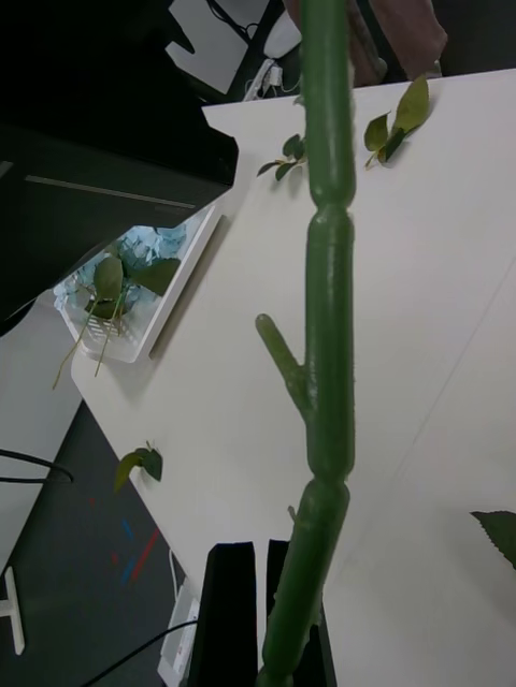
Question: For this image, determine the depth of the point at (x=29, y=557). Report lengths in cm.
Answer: 270.9

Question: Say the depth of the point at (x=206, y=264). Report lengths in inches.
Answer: 30.1

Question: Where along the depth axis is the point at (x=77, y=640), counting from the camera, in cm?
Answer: 207.3

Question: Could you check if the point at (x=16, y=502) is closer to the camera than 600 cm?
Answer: yes

